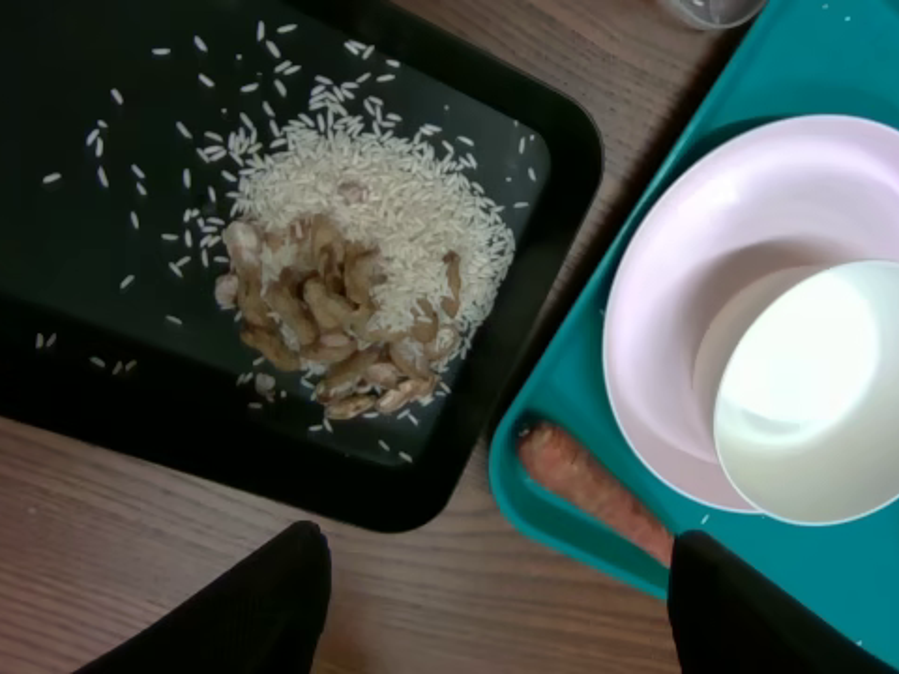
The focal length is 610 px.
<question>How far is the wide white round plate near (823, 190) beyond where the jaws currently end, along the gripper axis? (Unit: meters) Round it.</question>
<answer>0.20 meters</answer>
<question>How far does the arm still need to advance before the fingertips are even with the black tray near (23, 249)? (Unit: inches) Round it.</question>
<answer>6 inches</answer>
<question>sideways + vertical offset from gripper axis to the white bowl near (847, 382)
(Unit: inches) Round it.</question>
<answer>7 inches right, then 3 inches down</answer>
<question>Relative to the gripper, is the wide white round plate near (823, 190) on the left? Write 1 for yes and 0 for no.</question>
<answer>0</answer>
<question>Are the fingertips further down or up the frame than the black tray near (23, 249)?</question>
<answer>down</answer>
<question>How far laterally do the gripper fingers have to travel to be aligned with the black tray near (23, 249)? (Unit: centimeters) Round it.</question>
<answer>19 centimeters left</answer>
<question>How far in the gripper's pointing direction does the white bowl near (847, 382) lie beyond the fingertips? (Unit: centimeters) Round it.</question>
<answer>19 centimeters</answer>
